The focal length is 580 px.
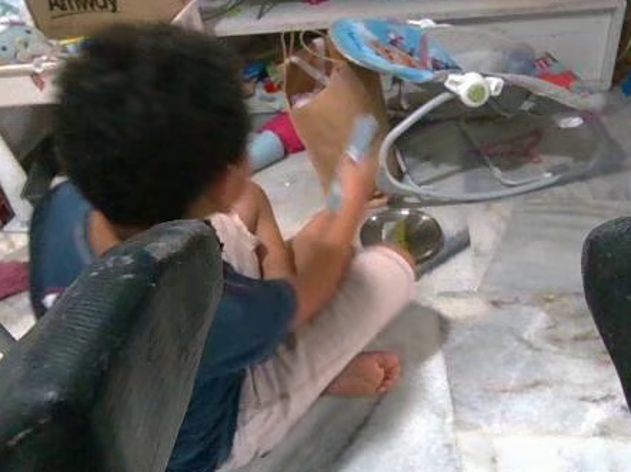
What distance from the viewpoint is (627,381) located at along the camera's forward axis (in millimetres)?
87

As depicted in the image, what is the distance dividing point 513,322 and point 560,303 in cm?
10.6

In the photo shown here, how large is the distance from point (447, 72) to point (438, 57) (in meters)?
0.254

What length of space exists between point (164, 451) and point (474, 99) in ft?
3.940

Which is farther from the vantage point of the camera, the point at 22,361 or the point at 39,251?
the point at 39,251

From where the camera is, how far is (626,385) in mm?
88

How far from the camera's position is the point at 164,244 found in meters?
0.084

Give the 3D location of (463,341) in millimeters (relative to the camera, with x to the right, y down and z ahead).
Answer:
(265, 189, 1024)

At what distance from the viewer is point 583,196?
130.1 cm

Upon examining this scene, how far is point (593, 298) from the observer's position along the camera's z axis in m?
0.099

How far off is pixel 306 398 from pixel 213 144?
47.4cm

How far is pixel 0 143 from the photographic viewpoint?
1.434 m

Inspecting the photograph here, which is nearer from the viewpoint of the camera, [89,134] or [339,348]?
[89,134]

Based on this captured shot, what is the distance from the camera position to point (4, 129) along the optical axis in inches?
60.07

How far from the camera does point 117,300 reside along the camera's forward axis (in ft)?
0.232

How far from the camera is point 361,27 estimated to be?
54.42 inches

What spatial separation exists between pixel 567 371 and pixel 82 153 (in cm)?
81.0

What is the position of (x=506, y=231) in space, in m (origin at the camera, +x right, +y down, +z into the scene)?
(0.418, -0.009, 1.238)

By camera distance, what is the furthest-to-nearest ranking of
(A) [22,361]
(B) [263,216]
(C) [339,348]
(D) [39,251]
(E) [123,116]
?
1. (B) [263,216]
2. (C) [339,348]
3. (D) [39,251]
4. (E) [123,116]
5. (A) [22,361]

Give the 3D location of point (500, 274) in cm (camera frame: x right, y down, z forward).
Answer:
(37.1, 7.8, 113.8)

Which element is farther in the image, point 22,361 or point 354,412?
point 354,412

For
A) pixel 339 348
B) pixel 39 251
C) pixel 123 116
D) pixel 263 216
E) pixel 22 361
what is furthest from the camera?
pixel 263 216

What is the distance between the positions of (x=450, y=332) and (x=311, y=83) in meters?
0.677
